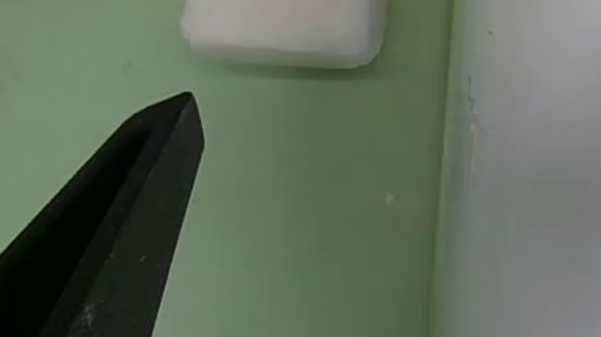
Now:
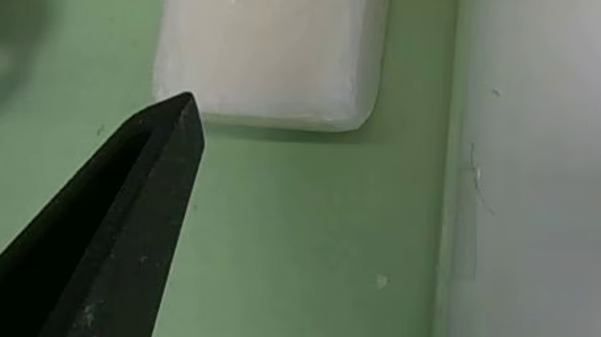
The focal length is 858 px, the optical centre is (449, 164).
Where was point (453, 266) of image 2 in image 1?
[449, 184]
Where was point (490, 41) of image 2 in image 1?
out of view
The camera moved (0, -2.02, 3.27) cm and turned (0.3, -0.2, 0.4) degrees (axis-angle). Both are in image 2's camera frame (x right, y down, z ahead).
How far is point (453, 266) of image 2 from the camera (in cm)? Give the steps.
Match in image 1: (449, 184)
Lens distortion: small
With the camera's turn undone = (449, 184) rotated by (-0.3, 0.2, -0.4) degrees = (452, 188)
Shift in y = 188 - 266 = -78 px
Pixels from centre = 188 - 164 = 24 px
Depth = (focal length × move down - pixels from centre × move ahead) / shift = (858 × (-2.02) - 24 × 3.27) / (-78) = (-1733.16 - 78.48) / (-78) = -1811.64 / (-78) = 23.2 cm
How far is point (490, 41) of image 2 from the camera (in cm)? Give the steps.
Match in image 1: out of view, so can't triangulate
Depth by eye ≈ 24.5 cm
